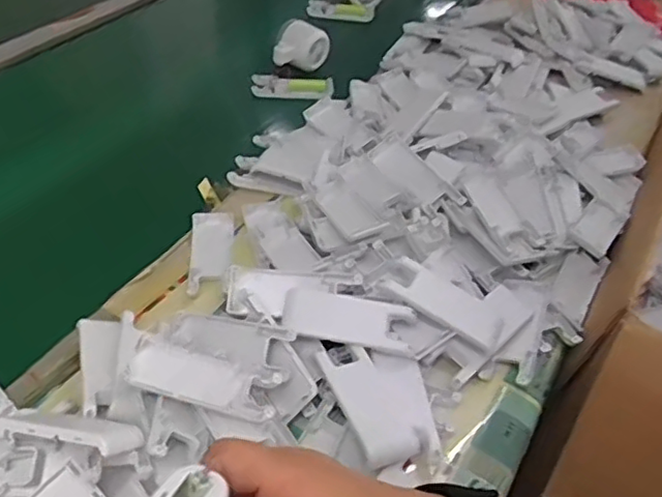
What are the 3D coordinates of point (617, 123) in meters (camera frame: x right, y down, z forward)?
(0.385, -0.168, 0.871)

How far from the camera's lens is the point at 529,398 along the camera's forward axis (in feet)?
1.675

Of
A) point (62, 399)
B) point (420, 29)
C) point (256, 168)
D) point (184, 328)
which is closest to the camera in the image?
point (62, 399)

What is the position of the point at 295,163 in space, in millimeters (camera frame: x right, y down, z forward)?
(-37, -88, 665)

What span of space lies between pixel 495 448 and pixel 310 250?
0.227m

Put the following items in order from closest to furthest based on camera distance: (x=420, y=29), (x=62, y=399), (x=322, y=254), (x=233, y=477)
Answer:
(x=233, y=477) < (x=62, y=399) < (x=322, y=254) < (x=420, y=29)

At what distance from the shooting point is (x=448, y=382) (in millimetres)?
508

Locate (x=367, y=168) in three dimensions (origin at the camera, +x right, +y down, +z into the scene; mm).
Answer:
(37, -80, 645)

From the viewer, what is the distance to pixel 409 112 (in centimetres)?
77.1

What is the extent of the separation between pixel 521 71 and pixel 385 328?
1.564 feet

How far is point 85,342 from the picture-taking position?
0.483 metres

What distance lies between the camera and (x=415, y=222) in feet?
1.947

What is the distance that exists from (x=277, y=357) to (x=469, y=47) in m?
0.535

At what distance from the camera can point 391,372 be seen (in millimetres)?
491

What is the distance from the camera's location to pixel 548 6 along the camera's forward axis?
0.978 m

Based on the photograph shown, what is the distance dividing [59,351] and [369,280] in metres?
0.256

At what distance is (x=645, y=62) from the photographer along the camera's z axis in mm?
899

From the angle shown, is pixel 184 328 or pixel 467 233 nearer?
pixel 184 328

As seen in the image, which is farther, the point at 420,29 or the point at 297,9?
the point at 297,9

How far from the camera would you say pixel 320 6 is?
39.65 inches

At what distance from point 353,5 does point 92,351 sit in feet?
2.459

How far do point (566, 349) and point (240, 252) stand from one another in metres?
0.295

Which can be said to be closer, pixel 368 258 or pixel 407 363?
pixel 407 363
